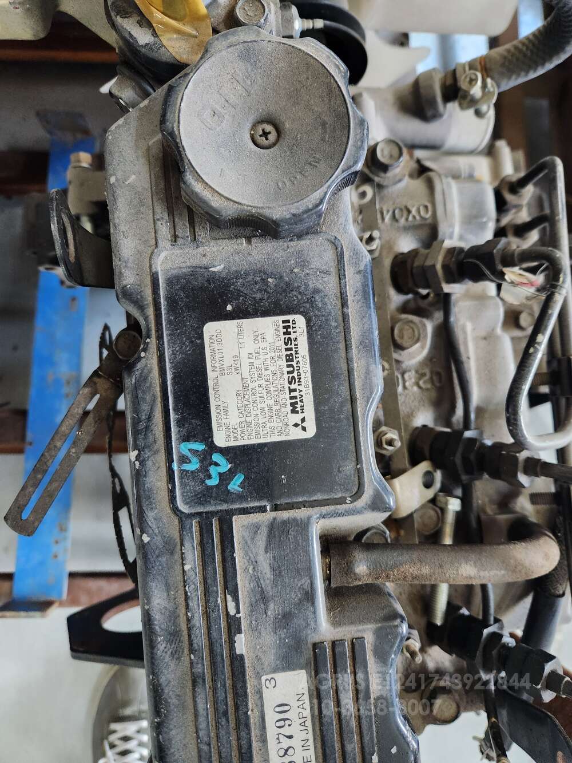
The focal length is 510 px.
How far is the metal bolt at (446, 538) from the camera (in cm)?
23.8
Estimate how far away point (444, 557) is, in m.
0.215
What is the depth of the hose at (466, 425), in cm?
25.1
